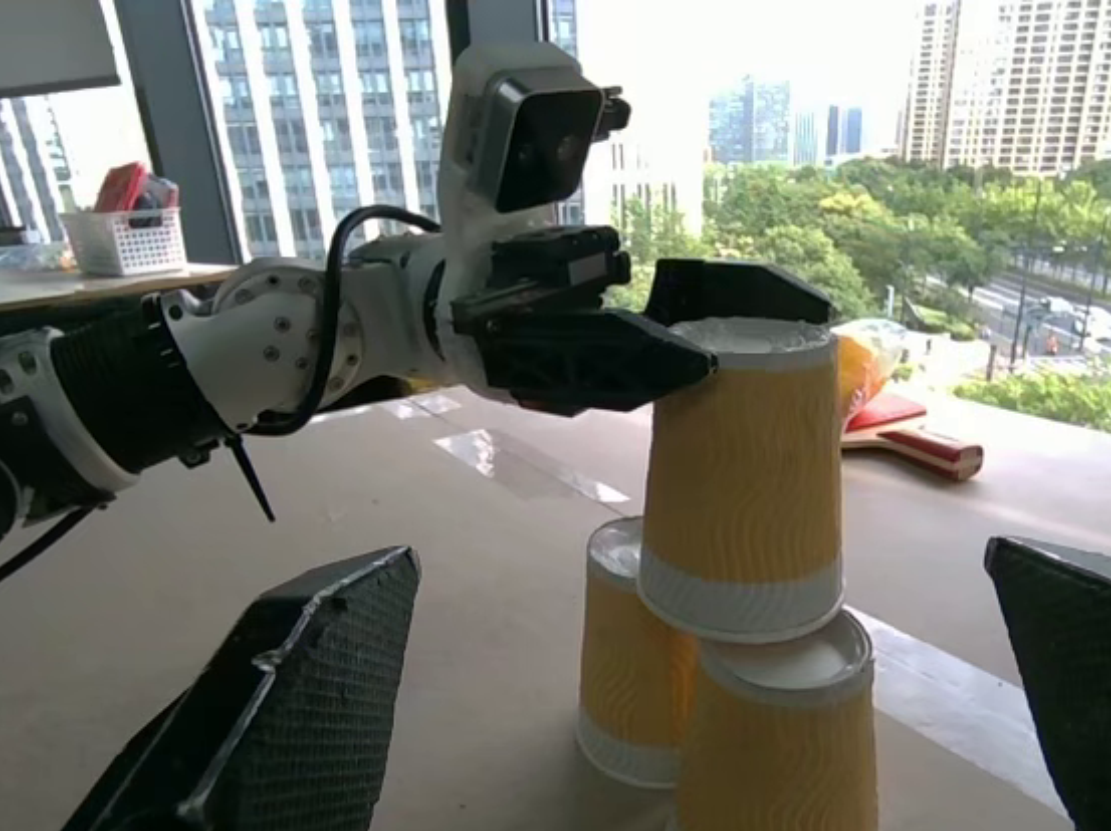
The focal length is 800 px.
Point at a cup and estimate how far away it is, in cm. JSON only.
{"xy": [772, 827], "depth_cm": 23.4}
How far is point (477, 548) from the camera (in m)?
0.47
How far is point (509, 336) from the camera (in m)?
0.23
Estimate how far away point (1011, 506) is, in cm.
50.0
